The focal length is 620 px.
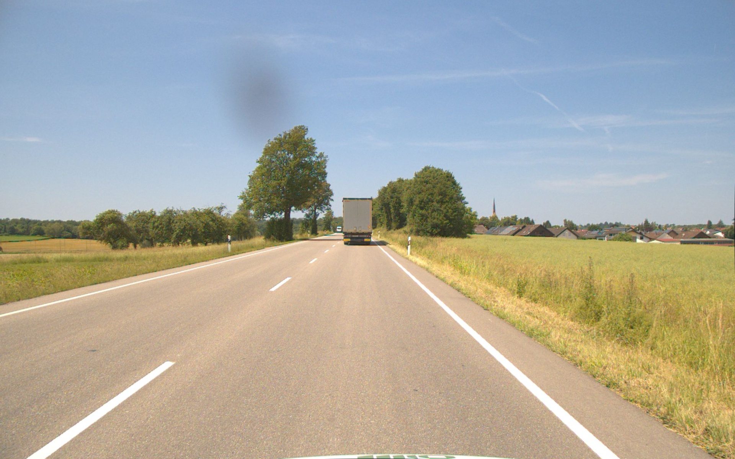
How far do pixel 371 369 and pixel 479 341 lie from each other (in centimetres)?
229

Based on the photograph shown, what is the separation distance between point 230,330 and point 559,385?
16.6 ft

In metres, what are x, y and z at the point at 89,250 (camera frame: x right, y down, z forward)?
(-22.71, 1.91, 49.36)

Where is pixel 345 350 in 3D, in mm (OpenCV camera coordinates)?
(-356, 1505, 7793)

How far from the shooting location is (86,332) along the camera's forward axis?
8988mm

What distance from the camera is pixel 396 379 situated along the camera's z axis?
626 centimetres

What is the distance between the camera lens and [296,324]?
32.1 feet

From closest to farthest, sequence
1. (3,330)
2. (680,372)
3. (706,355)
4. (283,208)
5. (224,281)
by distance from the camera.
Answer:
(680,372) < (706,355) < (3,330) < (224,281) < (283,208)

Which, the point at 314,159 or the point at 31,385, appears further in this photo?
the point at 314,159

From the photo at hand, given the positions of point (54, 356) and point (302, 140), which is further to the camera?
point (302, 140)

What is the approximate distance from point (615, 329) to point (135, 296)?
32.5 feet

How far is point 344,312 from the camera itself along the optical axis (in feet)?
37.0

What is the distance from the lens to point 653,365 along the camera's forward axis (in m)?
7.54

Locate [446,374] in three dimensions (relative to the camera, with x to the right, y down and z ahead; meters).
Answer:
(0.78, 1.51, 6.57)

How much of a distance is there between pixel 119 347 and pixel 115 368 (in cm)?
113

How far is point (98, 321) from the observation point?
9.94 meters

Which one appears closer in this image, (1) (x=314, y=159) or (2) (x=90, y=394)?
(2) (x=90, y=394)

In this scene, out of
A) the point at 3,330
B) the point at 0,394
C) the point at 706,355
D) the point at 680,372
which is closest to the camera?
the point at 0,394

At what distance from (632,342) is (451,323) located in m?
3.00

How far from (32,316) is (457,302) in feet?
26.2

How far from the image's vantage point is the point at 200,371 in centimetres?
660

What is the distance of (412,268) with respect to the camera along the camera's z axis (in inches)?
947

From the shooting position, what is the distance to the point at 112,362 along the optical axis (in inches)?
275
